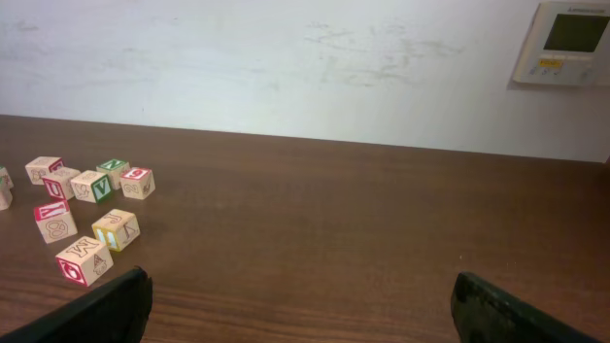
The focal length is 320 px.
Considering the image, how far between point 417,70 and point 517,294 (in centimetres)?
38.6

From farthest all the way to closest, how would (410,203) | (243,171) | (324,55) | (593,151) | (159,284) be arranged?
(593,151)
(324,55)
(243,171)
(410,203)
(159,284)

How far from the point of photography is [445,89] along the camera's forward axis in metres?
0.57

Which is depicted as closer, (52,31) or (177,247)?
(177,247)

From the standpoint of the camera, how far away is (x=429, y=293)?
0.31 metres

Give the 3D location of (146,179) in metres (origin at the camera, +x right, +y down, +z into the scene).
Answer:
(-0.214, 0.010, 0.420)

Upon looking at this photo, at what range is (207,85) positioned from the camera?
0.59 m

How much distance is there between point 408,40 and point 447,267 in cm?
37.8

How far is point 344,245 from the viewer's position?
14.47 inches

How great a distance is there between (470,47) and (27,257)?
0.68 metres

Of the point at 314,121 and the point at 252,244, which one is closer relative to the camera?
the point at 252,244

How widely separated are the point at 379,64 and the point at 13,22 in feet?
2.18

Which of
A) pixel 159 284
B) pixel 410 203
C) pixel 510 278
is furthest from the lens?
pixel 410 203

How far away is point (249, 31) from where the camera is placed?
1.778ft

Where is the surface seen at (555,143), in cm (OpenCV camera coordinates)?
(48.2, -5.4, 60.8)

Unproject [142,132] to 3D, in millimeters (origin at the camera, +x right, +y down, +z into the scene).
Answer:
(-322, -77, 615)

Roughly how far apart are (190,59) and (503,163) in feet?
2.01

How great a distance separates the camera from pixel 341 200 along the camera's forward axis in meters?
0.45

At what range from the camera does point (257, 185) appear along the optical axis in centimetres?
47.2

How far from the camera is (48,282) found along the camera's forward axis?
0.29m

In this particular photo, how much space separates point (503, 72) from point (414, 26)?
180 mm

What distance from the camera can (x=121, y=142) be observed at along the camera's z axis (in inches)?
22.42

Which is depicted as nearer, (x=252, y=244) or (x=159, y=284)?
(x=159, y=284)
